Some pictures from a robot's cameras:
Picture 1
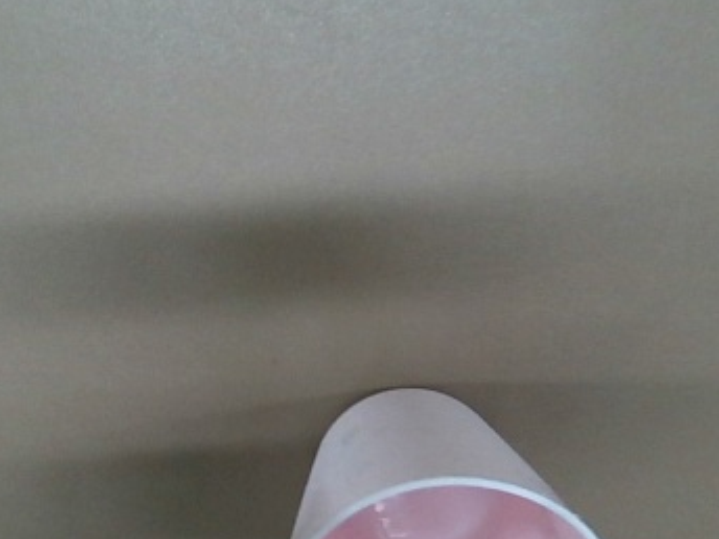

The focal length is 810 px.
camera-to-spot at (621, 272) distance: 0.246 meters
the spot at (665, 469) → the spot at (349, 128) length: 0.145 meters
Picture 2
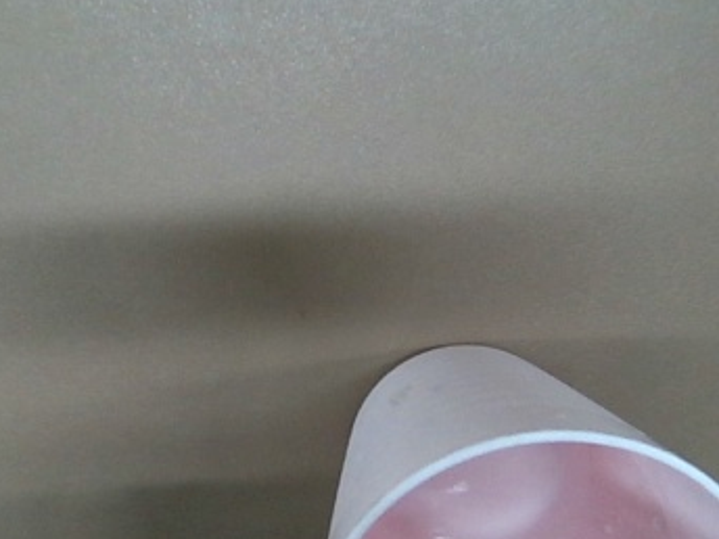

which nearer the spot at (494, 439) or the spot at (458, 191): the spot at (494, 439)
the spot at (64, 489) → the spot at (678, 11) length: 0.194 meters
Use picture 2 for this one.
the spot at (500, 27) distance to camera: 0.195 meters
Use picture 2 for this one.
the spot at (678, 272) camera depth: 0.210 meters
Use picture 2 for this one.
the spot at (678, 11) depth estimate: 0.197 meters
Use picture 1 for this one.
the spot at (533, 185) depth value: 0.239 meters
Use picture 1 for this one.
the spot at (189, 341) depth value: 0.240 meters
